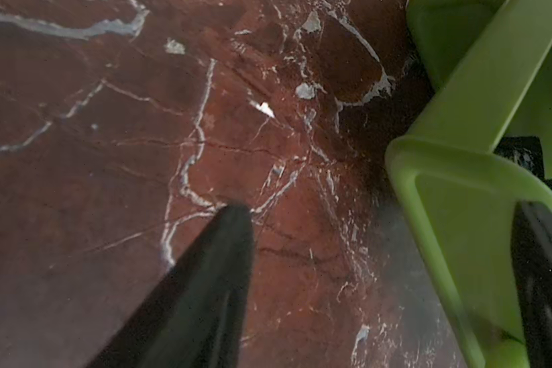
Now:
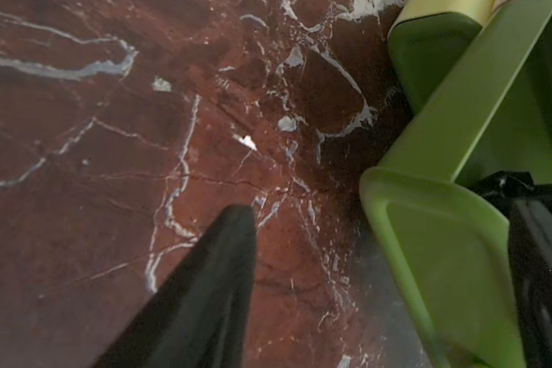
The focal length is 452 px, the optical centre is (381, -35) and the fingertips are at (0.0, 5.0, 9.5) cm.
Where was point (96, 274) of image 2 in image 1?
[109, 244]
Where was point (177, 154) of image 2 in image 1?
[192, 120]
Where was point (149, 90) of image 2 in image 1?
[161, 53]
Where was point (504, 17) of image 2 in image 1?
out of view
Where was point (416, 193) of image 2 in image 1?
[449, 164]
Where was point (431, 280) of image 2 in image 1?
[456, 251]
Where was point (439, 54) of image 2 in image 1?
[462, 23]
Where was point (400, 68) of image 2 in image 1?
[419, 38]
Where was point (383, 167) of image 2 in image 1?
[412, 136]
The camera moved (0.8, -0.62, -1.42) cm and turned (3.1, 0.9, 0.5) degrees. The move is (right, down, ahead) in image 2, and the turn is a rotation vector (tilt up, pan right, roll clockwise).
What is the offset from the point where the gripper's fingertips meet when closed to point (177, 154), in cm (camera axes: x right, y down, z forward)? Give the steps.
Match in image 1: (192, 120)
Lens distortion: small
With the camera's turn undone = (192, 120) rotated by (-3.1, -0.9, -0.5) degrees = (181, 151)
Parallax in x = 181 - 177 = 4 px, too small to triangulate
Estimated depth ~ 17.2 cm
Right of the camera ~ -7.8 cm
Down from the camera ~ 6.7 cm
Offset = (right, down, depth) - fingertips = (-7.8, 6.7, 17.2) - (0.0, 5.0, 9.5) = (-7.8, 1.7, 7.7) cm
Would closing now pinch that exact spot? no
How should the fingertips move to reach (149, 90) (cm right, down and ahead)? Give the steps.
Match in image 1: (161, 53)
Lens distortion: small
With the camera's turn undone = (161, 53) rotated by (-3.1, -0.9, -0.5) degrees = (150, 81)
Parallax in y = 81 - 90 = -9 px, too small to triangulate
Estimated depth ~ 16.8 cm
Right of the camera ~ -8.6 cm
Down from the camera ~ 4.4 cm
Offset = (right, down, depth) - fingertips = (-8.6, 4.4, 16.8) - (0.0, 5.0, 9.5) = (-8.6, -0.6, 7.3) cm
Would closing now pinch that exact spot? no
